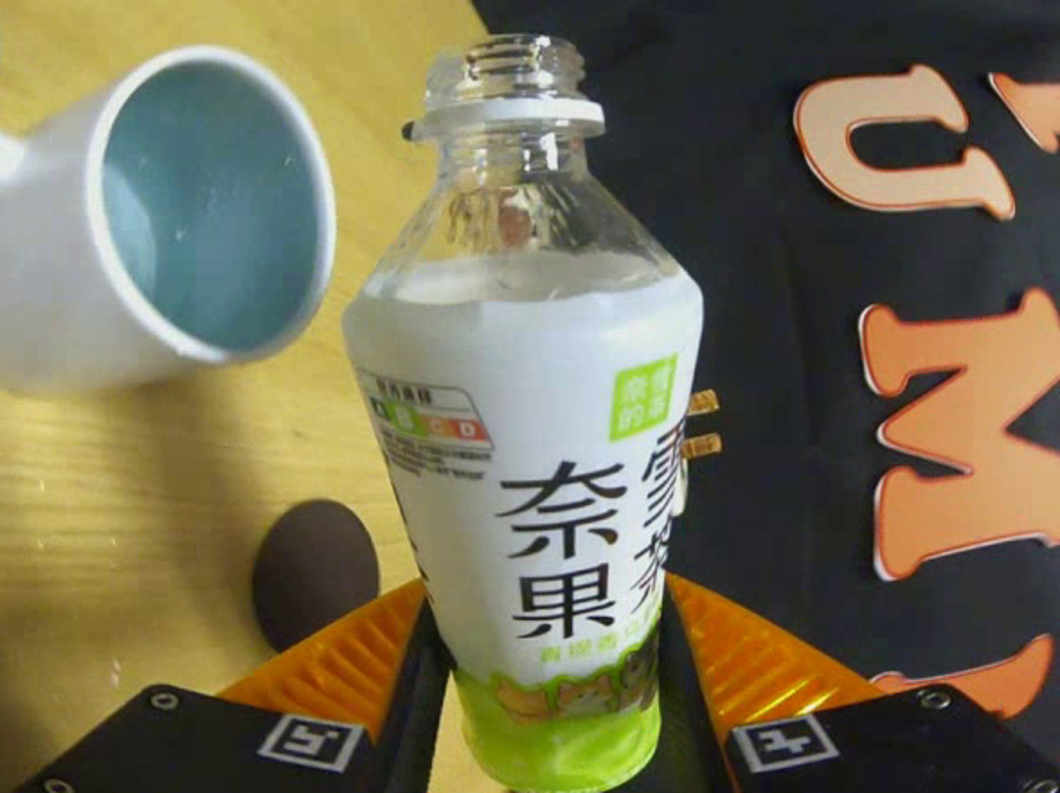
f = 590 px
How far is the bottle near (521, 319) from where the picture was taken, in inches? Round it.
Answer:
3
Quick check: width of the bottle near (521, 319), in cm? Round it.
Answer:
5
